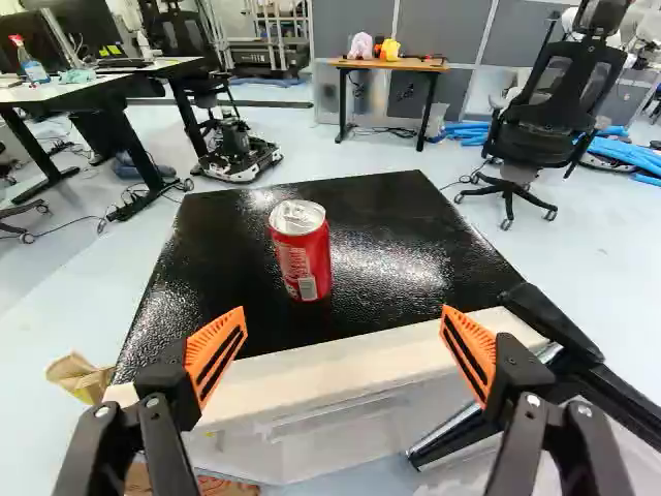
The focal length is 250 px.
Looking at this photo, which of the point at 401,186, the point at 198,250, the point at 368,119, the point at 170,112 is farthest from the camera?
the point at 170,112

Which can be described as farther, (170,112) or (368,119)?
(170,112)

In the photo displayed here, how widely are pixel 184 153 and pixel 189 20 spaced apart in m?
1.102

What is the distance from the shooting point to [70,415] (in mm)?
885

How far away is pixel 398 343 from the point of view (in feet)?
0.830

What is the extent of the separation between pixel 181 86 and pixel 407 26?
206.5 cm

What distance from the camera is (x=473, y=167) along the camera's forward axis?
2.305 metres

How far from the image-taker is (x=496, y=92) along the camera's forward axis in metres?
2.533

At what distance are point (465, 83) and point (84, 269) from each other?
3.513 meters

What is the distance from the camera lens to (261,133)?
2.886 m

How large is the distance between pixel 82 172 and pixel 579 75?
375.7 cm

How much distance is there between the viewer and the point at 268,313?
0.279 metres

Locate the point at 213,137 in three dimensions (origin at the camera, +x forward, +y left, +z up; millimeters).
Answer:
(2476, 1286, 1212)

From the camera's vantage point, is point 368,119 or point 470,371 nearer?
point 470,371

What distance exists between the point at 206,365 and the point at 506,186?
2.133 m

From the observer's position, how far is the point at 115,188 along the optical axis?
6.692ft

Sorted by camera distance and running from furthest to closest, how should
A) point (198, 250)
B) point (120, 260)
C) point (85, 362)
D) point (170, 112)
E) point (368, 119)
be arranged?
1. point (170, 112)
2. point (368, 119)
3. point (120, 260)
4. point (85, 362)
5. point (198, 250)

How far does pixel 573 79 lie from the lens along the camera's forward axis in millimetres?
1160

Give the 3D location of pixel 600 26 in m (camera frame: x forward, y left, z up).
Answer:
(0.985, -1.115, 0.998)

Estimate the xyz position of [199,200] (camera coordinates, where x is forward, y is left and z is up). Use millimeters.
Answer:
(442, 253, 103)

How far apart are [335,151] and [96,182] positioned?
7.103 ft

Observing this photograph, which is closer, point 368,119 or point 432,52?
point 432,52

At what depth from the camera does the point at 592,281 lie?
53.72 inches
